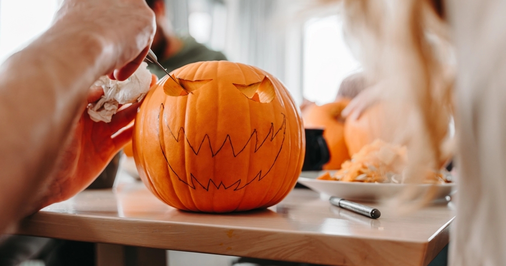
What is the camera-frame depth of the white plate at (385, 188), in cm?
76.5
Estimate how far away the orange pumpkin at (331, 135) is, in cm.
130.9
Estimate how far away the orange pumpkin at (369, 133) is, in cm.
118.0
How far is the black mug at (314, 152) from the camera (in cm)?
105.9
